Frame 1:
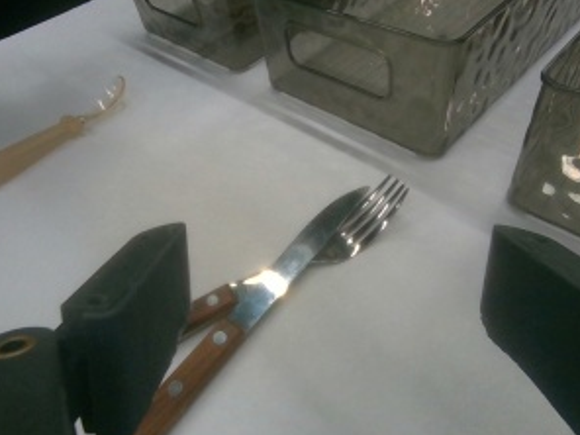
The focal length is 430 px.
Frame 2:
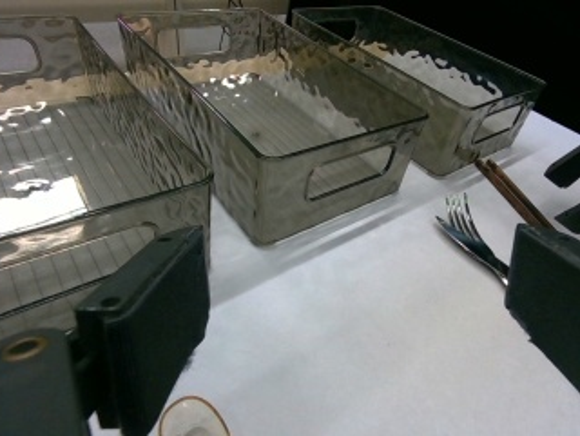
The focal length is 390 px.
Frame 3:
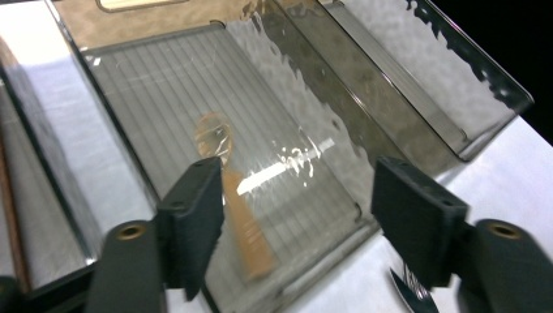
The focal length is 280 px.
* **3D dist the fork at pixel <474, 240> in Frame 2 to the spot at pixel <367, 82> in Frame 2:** 6.4 inches.
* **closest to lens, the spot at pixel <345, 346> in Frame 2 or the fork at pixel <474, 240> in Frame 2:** The spot at pixel <345, 346> in Frame 2.
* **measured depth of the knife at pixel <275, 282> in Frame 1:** 8.3 inches.
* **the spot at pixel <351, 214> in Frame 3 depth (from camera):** 9.7 inches.
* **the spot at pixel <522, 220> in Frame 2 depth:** 13.3 inches.
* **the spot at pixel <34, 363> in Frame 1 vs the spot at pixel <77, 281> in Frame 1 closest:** The spot at pixel <34, 363> in Frame 1.
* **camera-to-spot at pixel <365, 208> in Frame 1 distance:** 9.2 inches.
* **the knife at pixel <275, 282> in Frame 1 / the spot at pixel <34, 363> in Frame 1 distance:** 6.1 inches.
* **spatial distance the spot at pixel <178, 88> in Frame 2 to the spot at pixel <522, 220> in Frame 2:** 12.3 inches.
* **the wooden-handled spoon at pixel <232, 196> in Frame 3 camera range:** 8.7 inches.
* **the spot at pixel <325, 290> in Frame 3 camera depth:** 8.4 inches.
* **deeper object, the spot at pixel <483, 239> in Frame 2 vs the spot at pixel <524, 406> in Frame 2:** The spot at pixel <483, 239> in Frame 2.
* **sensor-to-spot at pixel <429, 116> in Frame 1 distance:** 9.3 inches.
